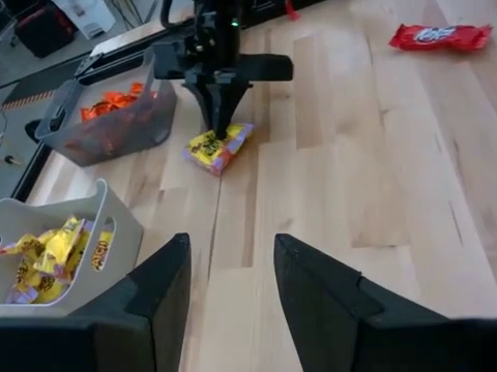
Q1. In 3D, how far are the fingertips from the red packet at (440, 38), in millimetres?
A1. 383

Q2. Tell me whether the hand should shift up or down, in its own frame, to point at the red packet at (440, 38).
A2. up

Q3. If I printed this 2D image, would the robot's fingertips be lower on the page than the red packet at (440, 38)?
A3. yes

